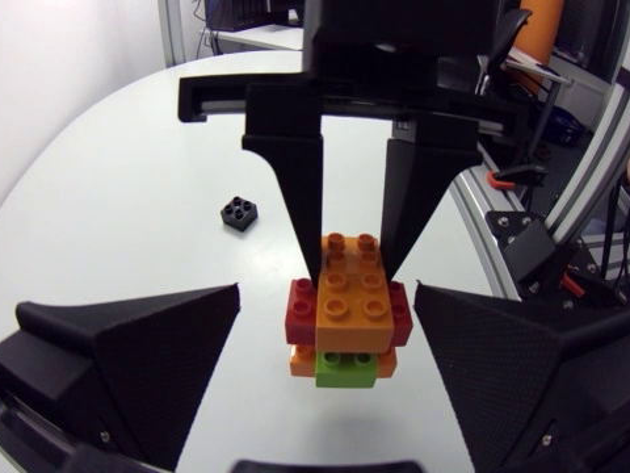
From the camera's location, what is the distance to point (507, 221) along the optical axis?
28.9 centimetres

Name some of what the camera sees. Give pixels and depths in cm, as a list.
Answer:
- stacked duplo bricks (341, 315): 11.5 cm

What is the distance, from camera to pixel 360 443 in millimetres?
198

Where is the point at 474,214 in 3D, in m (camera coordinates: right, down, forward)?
(0.194, -0.024, 0.326)

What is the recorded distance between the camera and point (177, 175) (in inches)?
16.07

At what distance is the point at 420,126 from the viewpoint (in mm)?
106

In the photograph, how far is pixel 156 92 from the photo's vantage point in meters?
0.635

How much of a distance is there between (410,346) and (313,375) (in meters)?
0.127

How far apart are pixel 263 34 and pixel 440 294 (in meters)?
1.313

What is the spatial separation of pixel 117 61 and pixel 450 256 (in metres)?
1.136

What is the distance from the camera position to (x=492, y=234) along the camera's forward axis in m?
0.290

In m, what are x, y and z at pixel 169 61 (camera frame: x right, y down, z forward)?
(-0.492, -0.570, 0.783)

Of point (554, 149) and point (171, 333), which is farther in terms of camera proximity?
point (554, 149)

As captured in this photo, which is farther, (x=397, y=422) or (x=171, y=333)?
(x=397, y=422)

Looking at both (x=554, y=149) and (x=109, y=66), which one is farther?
(x=554, y=149)

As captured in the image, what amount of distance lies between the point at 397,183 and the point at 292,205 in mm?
49

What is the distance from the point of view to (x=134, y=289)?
0.928 ft

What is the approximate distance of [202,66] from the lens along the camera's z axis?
0.755 meters
